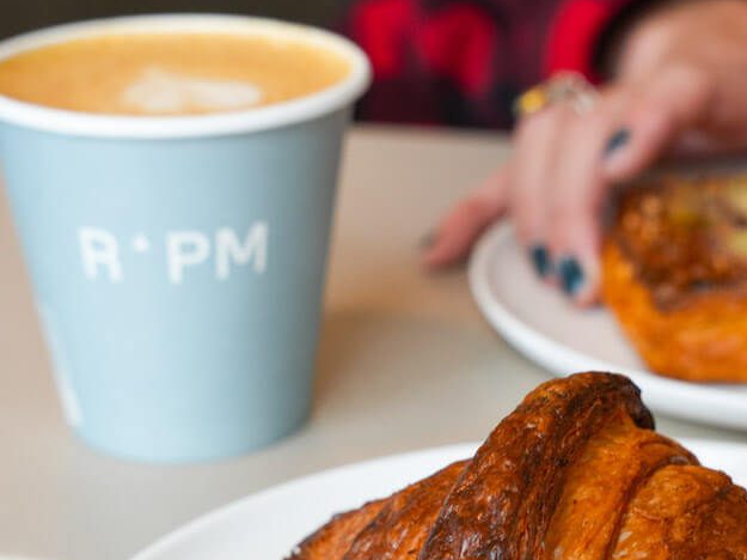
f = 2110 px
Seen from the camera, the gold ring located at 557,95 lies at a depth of 633 mm.
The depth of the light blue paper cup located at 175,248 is 460 mm.
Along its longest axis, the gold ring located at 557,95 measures 25 mm.
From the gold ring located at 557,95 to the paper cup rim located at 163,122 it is 215 mm.
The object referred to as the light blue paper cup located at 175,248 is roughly 98 mm long.
